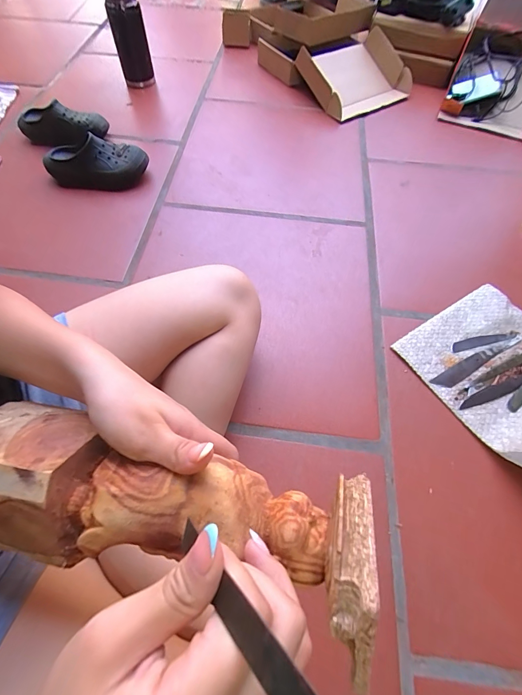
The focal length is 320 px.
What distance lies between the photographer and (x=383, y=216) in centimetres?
78.1

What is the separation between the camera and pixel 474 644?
43.1 centimetres

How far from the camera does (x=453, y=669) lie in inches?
16.45

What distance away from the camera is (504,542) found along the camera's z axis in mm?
481

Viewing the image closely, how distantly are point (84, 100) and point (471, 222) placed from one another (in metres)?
1.408

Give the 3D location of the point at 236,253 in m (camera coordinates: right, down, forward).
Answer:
(-0.055, -0.209, 0.702)

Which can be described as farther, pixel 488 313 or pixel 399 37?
pixel 399 37

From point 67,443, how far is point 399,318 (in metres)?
0.598

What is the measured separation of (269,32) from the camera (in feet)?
3.847

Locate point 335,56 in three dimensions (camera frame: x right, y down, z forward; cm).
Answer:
(26.4, -103.9, 110.6)

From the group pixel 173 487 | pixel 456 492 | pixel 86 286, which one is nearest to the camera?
pixel 173 487

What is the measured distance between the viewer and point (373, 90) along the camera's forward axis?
1136mm

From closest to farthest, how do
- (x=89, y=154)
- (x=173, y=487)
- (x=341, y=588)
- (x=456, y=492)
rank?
1. (x=341, y=588)
2. (x=173, y=487)
3. (x=456, y=492)
4. (x=89, y=154)

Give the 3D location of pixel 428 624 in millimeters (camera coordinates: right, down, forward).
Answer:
(215, 355, 437)

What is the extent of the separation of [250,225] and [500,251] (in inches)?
24.07

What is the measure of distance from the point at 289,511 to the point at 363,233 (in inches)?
27.69

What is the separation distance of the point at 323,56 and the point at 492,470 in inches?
55.99

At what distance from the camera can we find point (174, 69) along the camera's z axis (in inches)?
42.37

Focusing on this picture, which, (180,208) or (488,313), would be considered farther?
(180,208)

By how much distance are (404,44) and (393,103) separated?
1.155 feet

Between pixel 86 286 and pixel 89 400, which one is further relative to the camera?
pixel 86 286

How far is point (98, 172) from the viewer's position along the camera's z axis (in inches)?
30.17

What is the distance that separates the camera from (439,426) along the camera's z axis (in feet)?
1.804
